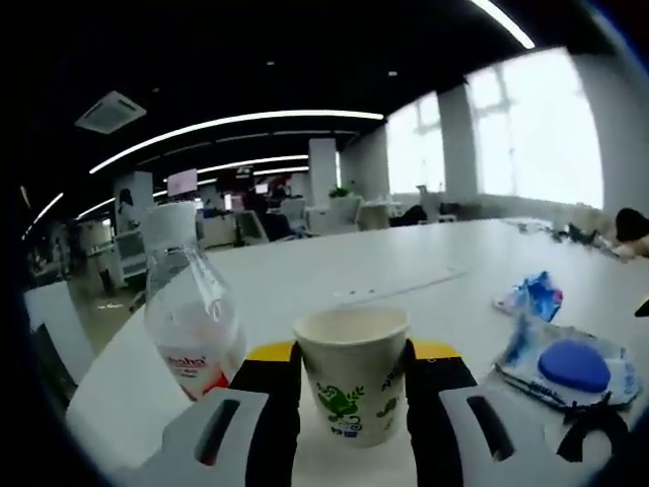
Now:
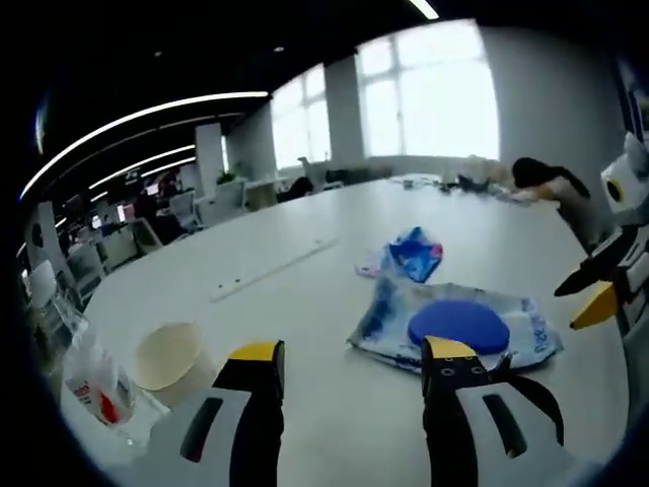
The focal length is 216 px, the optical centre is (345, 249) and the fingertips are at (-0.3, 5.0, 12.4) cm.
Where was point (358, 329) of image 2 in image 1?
[503, 355]
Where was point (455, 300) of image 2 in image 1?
[575, 342]
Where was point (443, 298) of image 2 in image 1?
[566, 339]
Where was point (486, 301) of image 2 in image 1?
[596, 346]
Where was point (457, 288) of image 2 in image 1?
[577, 332]
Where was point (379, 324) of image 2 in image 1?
[517, 353]
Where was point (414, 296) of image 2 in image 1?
[544, 334]
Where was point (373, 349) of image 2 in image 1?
[513, 374]
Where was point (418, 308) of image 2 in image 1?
[547, 345]
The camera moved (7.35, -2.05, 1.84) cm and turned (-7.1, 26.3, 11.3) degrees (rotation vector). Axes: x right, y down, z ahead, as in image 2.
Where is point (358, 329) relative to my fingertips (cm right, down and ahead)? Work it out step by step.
In image 1: (503, 355)
Lens distortion: too large to triangulate
Depth ≈ 19.6 cm
Right of the camera ≈ 1.2 cm
Down from the camera ≈ 7.6 cm
From the fingertips = (right, down, depth) − fingertips = (1.2, 7.6, 19.6) − (-0.3, 5.0, 12.4) = (1.5, 2.6, 7.2) cm
Is that point where the fingertips would close? no
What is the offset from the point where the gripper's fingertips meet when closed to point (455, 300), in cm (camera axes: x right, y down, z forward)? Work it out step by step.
In image 1: (575, 342)
Lens distortion: too large to triangulate
Depth ≈ 22.4 cm
Right of the camera ≈ 12.9 cm
Down from the camera ≈ 6.0 cm
From the fingertips = (right, down, depth) − fingertips = (12.9, 6.0, 22.4) − (-0.3, 5.0, 12.4) = (13.2, 1.0, 10.0) cm
Is that point where the fingertips would close? no
